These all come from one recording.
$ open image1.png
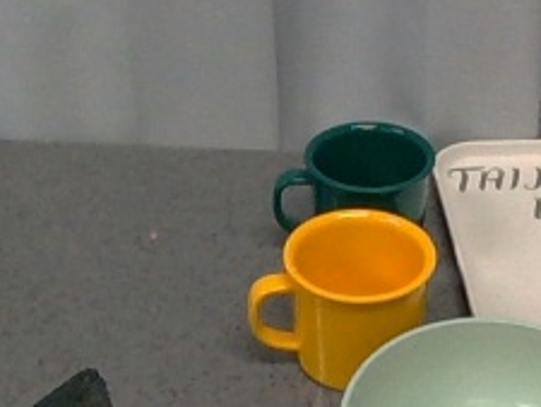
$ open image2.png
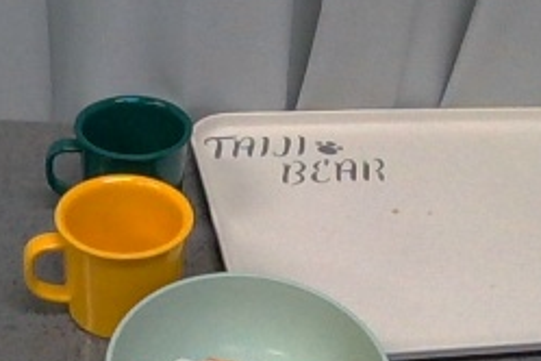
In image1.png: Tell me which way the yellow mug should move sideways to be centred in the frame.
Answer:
left
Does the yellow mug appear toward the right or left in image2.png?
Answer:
left
